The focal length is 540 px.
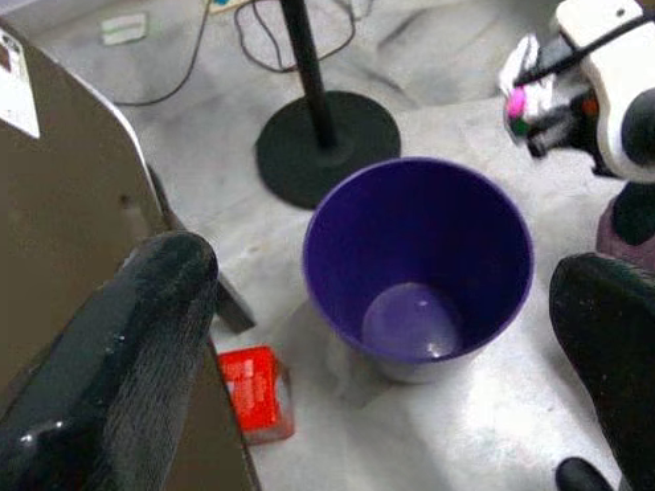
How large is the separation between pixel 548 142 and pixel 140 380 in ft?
1.14

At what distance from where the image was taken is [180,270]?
85 mm

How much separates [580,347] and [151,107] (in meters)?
1.19

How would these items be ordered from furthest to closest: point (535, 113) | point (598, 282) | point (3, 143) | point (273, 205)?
point (273, 205)
point (535, 113)
point (3, 143)
point (598, 282)

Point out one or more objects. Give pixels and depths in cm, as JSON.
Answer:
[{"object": "purple bin", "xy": [418, 267], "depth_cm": 86.7}]

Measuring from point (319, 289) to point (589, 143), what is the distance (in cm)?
39.5

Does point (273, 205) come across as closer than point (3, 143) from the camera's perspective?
No

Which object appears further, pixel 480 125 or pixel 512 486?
pixel 480 125

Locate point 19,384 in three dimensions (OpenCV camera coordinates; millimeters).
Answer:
(-33, 15, 59)

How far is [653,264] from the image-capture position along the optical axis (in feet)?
2.04

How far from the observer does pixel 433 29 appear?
1180 millimetres

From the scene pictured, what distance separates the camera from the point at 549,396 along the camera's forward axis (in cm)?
81.5

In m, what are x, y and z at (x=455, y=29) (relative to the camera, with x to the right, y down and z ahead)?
(0.286, -0.482, 1.172)

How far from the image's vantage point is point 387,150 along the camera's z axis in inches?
40.14

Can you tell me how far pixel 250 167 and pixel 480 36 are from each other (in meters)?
0.59

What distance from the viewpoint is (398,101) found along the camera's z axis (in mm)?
1095

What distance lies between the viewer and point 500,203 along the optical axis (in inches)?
25.78

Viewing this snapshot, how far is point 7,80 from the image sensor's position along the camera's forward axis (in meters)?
0.32
